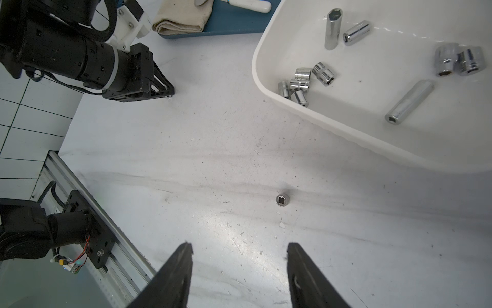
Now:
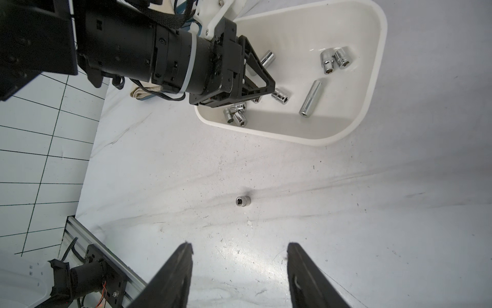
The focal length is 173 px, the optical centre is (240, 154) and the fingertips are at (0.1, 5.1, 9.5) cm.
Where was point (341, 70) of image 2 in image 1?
[460, 77]
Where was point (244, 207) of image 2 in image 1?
[280, 206]
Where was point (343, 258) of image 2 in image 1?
[396, 299]
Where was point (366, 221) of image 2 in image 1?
[436, 267]
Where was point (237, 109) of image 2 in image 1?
[300, 88]
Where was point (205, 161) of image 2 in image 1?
[238, 138]
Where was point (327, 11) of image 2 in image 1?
out of view
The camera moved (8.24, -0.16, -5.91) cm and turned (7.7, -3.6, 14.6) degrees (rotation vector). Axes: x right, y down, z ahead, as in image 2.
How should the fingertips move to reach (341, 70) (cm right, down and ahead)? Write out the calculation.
In image 1: (460, 77)
Lens distortion: small
Without the rotation = (460, 77) rotated by (-7.7, 3.6, -14.6) degrees = (448, 45)
Disparity in x = 448 - 341 = 107 px
Pixels from centre = 448 - 240 = 208 px
Depth = (focal length × move right - pixels from centre × move ahead) / disparity = (173 × 8.24 - 208 × (-5.91)) / 107 = (1425.52 - (-1229.28)) / 107 = 2654.8 / 107 = 24.8 cm
Right of the camera ≈ 14.7 cm
Down from the camera ≈ -11.2 cm
From the fingertips = (right, down, depth) - fingertips = (14.7, -11.2, 24.8) - (0.1, 5.1, 9.5) = (14.6, -16.3, 15.3) cm
Between the fingers? no
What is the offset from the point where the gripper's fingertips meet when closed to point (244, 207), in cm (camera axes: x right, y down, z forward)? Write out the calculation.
In image 1: (280, 206)
Lens distortion: small
Without the rotation = (280, 206) rotated by (-7.7, 3.6, -14.6) degrees = (310, 219)
Disparity in x = 310 - 244 = 66 px
Pixels from centre = 310 - 240 = 70 px
Depth = (focal length × move right - pixels from centre × move ahead) / disparity = (173 × 8.24 - 70 × (-5.91)) / 66 = (1425.52 - (-413.7)) / 66 = 1839.22 / 66 = 27.9 cm
Right of the camera ≈ 0.8 cm
Down from the camera ≈ 8.0 cm
From the fingertips = (right, down, depth) - fingertips = (0.8, 8.0, 27.9) - (0.1, 5.1, 9.5) = (0.7, 2.9, 18.4) cm
Between the fingers? no
